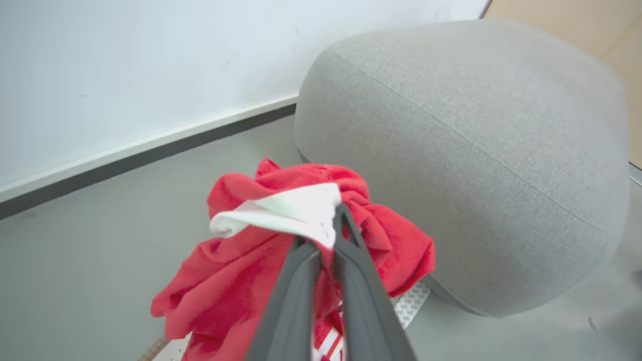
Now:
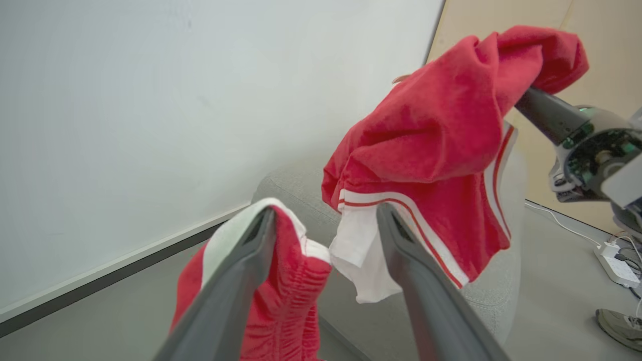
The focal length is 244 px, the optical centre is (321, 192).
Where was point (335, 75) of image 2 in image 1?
out of view
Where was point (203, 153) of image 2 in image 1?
[243, 15]
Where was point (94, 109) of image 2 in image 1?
out of view
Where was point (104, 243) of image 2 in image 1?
[131, 116]
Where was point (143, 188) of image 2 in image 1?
[172, 51]
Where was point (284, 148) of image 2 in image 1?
[335, 28]
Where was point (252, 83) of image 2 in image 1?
out of view
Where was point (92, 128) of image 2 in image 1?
out of view
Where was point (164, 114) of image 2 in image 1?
out of view
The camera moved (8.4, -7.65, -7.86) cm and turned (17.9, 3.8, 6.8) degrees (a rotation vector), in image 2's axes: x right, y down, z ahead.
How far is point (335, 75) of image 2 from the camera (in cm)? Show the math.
In image 1: out of view, so can't triangulate
Depth ≈ 91.7 cm
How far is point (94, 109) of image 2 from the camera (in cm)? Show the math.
In image 1: out of view, so can't triangulate
Depth ≈ 44.2 cm
